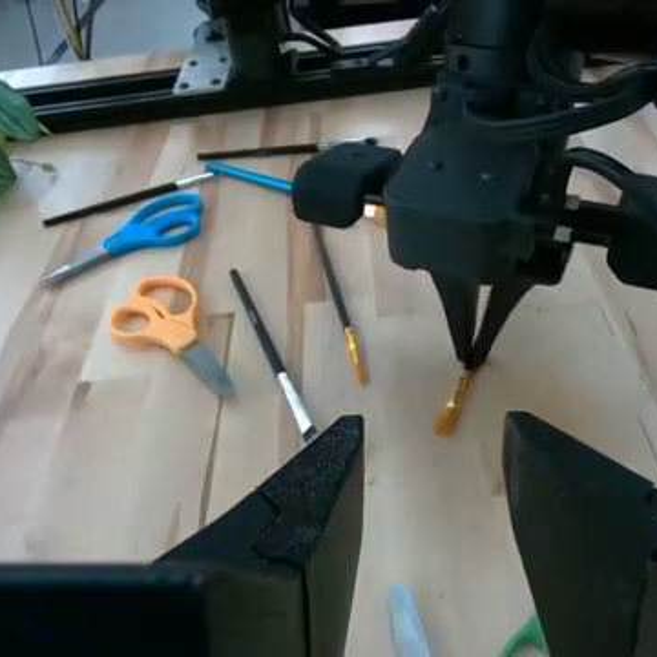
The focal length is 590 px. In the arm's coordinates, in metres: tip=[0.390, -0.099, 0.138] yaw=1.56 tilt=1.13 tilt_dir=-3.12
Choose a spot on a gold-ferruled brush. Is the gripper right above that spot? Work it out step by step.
Gold-ferruled brush: pixel (457, 400)
Where the gripper would land: below the picture
Offset right in the picture ≈ 0.017 m
Offset up in the picture ≈ 0.125 m
Picture right, in the arm's axes = (cos(yaw), sin(yaw)) = (cos(1.56), sin(1.56)) = (0.011, 1.000)
Picture up, in the arm's axes = (-sin(yaw), cos(yaw)) = (-1.000, 0.011)
Move = offset right × picture right + offset up × picture up = 0.017 × (0.011, 1.000) + 0.125 × (-1.000, 0.011) = (-0.125, 0.018) m
Target = tip + move = (0.390, -0.099) + (-0.125, 0.018) = (0.265, -0.081) m
Distance to move = √((-0.125)² + 0.018²) = 0.126 m
Lined up (within 0.02 m)? 0.126 ≥ 0.02, so no
